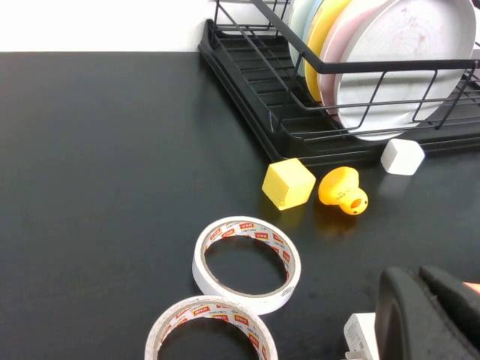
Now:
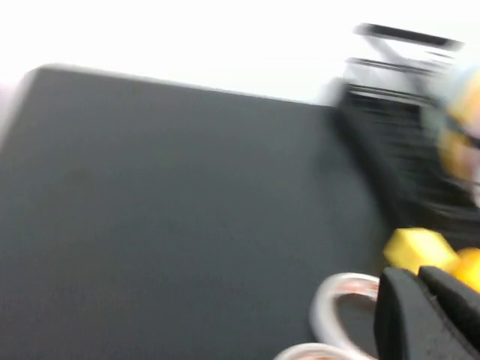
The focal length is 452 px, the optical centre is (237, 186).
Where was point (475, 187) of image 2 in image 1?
[338, 110]
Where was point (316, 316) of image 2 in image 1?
[200, 266]
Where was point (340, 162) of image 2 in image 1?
[212, 107]
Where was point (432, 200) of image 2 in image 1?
[302, 128]
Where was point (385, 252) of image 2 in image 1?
[263, 189]
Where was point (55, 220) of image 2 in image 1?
out of view
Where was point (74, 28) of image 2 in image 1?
out of view
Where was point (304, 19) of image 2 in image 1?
out of view
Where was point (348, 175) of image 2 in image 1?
[222, 119]
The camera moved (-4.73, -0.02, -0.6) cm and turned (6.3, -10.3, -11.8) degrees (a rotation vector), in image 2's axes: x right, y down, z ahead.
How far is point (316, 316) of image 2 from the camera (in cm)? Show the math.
In image 1: (200, 266)
Lens distortion: small
Corrected for the turn = (200, 266) rotated by (-6.3, 10.3, 11.8) degrees = (260, 317)
Shift in x = 260 - 316 = -56 px
Pixels from centre = 260 - 237 = 23 px
Depth = (focal length × move right - pixels from centre × move ahead) / shift = (452 × (-4.73) - 23 × (-0.6)) / (-56) = (-2137.96 - (-13.8)) / (-56) = -2124.16 / (-56) = 37.9 cm
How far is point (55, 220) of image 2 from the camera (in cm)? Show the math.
In image 1: out of view, so can't triangulate
Estimated depth ≈ 41.1 cm
